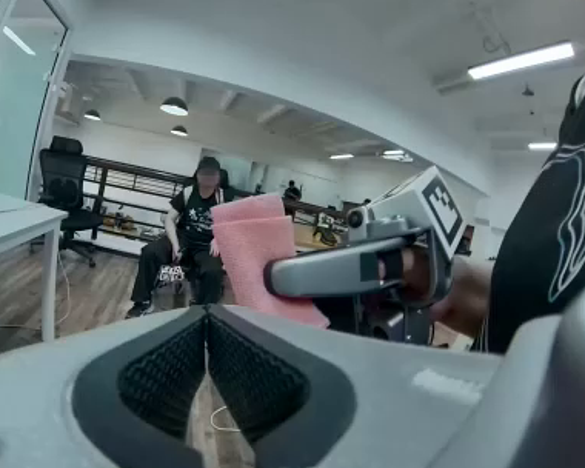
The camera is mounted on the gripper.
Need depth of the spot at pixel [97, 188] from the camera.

6.4 feet

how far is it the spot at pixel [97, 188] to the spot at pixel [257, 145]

10.4 feet

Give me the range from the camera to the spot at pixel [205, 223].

5.9 feet

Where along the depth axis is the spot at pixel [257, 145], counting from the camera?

14.5 feet

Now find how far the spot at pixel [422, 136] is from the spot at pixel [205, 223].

12.6 feet

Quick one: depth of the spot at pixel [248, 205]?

0.5 feet

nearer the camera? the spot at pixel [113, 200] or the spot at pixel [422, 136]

The spot at pixel [113, 200]

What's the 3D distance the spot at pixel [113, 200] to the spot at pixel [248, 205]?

8.6 feet

